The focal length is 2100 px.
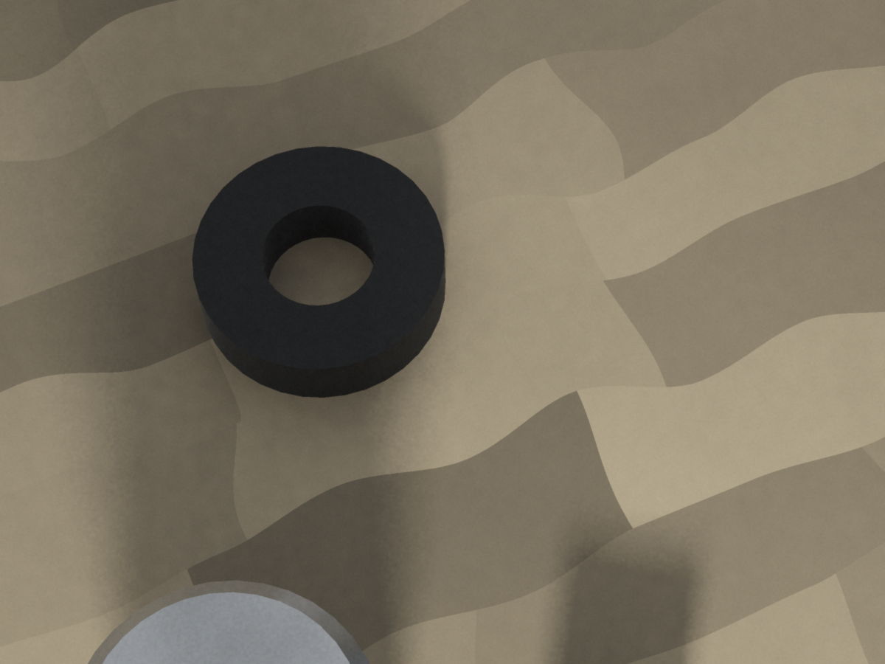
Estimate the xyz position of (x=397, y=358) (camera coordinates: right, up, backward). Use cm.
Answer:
(-1.3, -0.7, -58.8)

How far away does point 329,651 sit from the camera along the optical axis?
0.434 m

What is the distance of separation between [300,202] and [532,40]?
0.098 m

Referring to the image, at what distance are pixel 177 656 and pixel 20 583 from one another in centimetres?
14.9

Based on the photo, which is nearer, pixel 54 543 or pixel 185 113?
pixel 54 543

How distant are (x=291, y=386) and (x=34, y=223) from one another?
0.317 feet

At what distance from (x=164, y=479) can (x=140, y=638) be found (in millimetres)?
150

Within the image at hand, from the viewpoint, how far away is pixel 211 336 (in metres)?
0.602

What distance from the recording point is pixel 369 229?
1.952 feet

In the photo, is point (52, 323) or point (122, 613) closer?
point (122, 613)

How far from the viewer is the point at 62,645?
0.562 metres

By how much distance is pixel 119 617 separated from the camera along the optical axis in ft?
1.856

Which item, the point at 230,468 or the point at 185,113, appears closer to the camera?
the point at 230,468

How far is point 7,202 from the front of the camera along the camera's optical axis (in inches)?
24.52

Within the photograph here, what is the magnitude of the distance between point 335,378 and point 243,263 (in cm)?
4.3

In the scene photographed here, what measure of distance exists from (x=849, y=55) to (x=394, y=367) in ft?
0.572

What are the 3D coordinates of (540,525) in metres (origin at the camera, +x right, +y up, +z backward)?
(0.027, -0.053, -0.575)

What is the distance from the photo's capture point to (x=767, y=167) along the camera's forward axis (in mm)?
624

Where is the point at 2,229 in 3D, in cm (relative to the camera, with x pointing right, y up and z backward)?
(-13.0, 3.0, -61.9)

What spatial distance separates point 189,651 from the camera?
0.434 metres

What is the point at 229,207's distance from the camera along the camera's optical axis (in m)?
0.599
